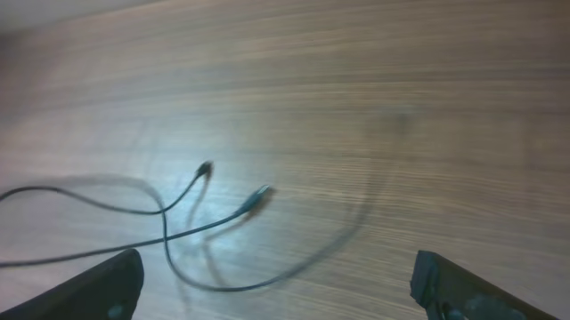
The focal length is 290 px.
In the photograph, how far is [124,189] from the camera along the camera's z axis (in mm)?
402

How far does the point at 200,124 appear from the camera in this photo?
1.342ft

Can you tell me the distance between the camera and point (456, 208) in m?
0.27

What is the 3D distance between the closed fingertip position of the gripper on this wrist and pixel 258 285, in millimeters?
221

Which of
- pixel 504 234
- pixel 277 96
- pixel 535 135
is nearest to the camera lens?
pixel 504 234

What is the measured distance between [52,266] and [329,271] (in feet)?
1.22

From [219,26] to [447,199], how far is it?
432mm

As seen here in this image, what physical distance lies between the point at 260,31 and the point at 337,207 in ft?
1.01

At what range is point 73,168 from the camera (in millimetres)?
454

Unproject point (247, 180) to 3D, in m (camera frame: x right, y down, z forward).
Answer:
(-0.042, 0.025, 0.348)

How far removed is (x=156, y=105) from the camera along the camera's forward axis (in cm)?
45.5

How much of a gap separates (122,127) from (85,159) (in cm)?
7.6

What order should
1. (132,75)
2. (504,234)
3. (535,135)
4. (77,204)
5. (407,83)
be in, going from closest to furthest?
(504,234)
(535,135)
(407,83)
(77,204)
(132,75)

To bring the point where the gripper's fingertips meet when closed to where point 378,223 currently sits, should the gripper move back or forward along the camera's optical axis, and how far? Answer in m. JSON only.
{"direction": "forward", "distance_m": 0.188}

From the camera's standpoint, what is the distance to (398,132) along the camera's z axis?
31.5 centimetres

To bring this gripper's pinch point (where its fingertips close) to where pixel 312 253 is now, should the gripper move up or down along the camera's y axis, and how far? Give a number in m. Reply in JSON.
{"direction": "down", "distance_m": 0.060}

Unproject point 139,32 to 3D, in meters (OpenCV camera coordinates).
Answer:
(-0.279, -0.249, 0.560)

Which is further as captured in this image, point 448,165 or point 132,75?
point 132,75

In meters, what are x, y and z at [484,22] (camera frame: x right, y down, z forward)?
(0.240, -0.163, 0.339)

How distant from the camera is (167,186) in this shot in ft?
1.25

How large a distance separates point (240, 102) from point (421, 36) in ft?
0.81

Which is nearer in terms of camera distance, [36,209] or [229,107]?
[229,107]

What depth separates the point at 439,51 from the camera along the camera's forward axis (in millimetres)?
341

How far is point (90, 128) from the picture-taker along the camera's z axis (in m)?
0.48

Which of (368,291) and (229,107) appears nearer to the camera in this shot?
(368,291)

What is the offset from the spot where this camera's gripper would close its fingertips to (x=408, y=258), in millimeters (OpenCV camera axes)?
(116, 56, 168)

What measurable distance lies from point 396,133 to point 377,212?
0.297 feet
